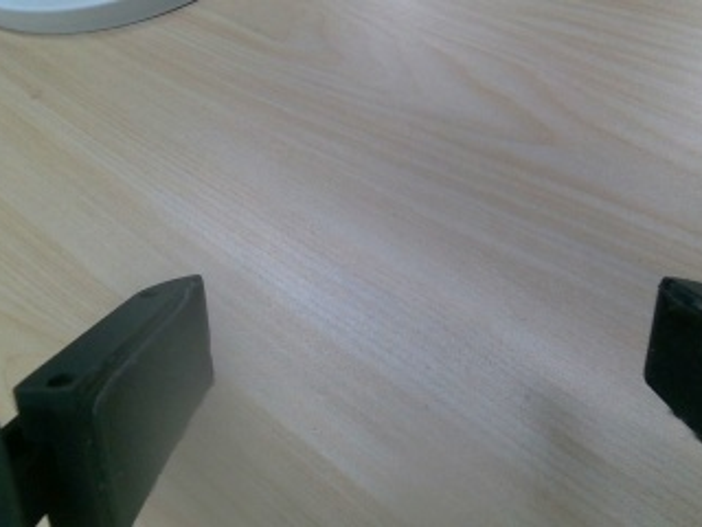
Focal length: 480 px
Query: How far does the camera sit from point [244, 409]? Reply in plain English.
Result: Approximately 14.2 cm.
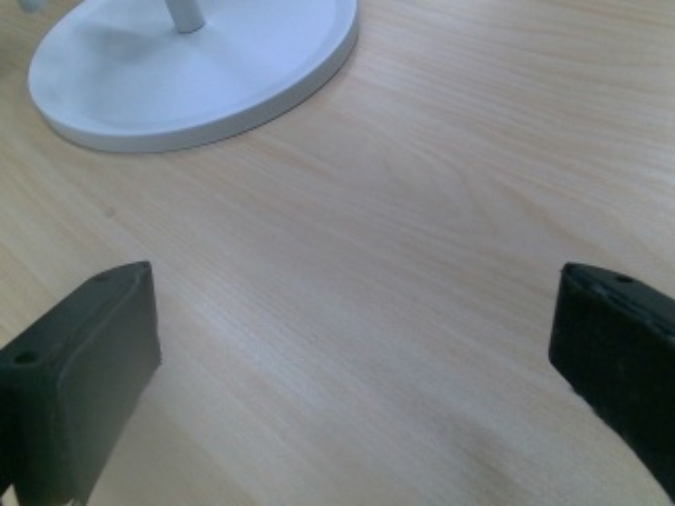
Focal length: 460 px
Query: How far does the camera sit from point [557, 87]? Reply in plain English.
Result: Approximately 22.6 cm.
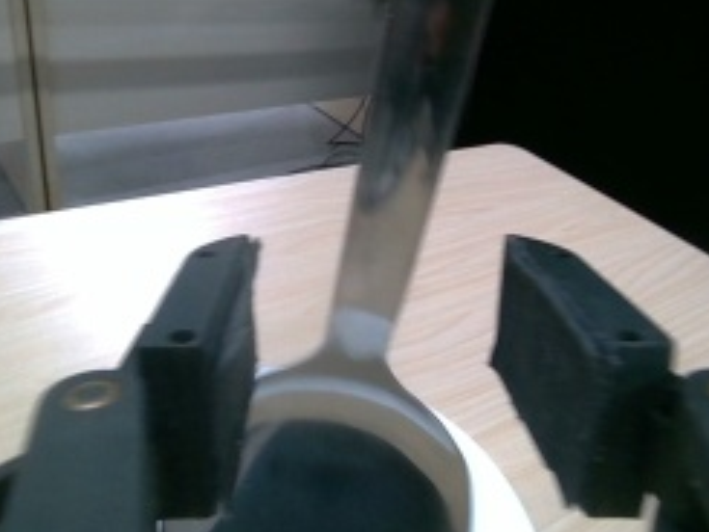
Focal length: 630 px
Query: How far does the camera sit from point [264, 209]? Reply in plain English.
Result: Approximately 51.7 cm.
